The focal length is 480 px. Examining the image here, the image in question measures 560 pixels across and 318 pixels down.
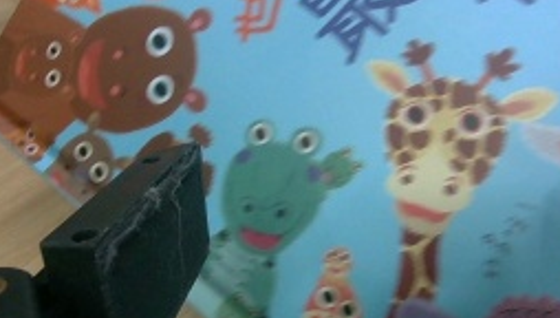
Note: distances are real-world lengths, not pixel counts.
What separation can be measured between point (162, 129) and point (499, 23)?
0.118 meters

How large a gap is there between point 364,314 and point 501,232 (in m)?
0.043

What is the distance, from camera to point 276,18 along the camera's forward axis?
16.5 cm

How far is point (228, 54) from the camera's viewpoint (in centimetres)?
17.1

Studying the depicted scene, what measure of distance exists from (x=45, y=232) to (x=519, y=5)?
8.93 inches

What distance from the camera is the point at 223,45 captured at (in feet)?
0.565

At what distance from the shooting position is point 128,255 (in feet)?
0.241

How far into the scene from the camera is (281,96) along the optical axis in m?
0.159

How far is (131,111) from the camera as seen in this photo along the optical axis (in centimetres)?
18.5

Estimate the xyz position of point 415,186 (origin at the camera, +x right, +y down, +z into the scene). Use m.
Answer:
(0.037, 0.008, 0.127)

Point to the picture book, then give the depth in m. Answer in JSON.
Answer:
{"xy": [450, 100], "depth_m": 0.127}

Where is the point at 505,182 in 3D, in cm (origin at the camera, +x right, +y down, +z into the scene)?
(5.7, 0.6, 11.5)

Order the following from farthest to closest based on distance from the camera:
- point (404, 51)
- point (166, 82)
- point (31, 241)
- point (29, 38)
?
point (31, 241), point (29, 38), point (166, 82), point (404, 51)

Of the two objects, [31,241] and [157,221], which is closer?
[157,221]

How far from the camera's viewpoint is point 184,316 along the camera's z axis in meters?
0.194

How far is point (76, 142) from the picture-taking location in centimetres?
19.5

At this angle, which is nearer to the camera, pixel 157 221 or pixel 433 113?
pixel 157 221

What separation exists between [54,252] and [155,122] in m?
0.116
